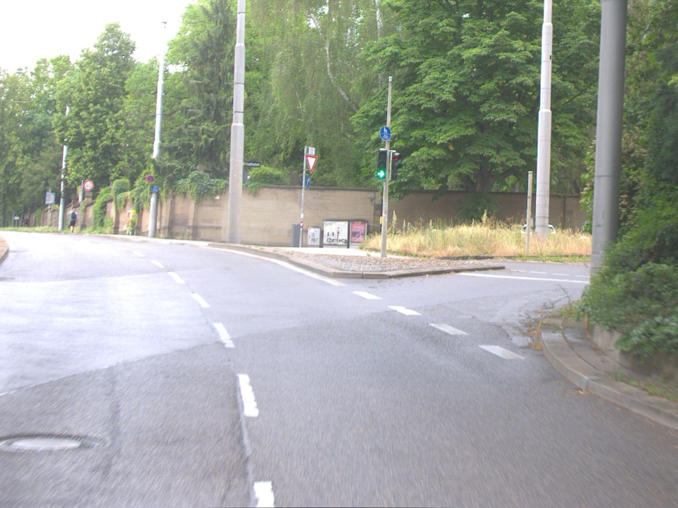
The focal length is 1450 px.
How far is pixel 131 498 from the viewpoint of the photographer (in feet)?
26.9

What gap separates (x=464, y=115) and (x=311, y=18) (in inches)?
438

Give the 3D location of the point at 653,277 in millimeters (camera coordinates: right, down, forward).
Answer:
(3787, 288, 17521)

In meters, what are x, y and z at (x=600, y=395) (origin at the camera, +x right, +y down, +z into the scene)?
(2.41, 1.30, 13.43)

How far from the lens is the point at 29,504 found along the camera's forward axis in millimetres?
7976

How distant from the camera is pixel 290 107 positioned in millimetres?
69309

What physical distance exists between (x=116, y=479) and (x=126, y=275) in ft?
64.6

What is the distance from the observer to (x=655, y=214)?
19885mm

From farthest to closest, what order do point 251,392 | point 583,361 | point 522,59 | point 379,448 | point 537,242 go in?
point 522,59 → point 537,242 → point 583,361 → point 251,392 → point 379,448

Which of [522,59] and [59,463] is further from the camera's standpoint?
[522,59]

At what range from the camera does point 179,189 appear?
7073 centimetres

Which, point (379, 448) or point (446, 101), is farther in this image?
point (446, 101)

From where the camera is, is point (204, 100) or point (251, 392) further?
point (204, 100)

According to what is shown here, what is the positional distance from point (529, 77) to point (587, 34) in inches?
146

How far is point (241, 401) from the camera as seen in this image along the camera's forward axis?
40.8ft

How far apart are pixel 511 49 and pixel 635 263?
40638mm

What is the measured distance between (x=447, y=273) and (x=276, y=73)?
153ft

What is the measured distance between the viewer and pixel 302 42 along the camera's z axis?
2643 inches

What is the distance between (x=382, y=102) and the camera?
6331cm

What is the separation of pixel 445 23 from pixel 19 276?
1447 inches

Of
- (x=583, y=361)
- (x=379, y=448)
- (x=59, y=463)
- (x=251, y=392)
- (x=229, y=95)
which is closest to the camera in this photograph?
(x=59, y=463)

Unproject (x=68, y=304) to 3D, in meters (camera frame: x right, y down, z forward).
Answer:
(-4.01, 0.73, 21.42)

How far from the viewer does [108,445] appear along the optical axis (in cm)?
1015
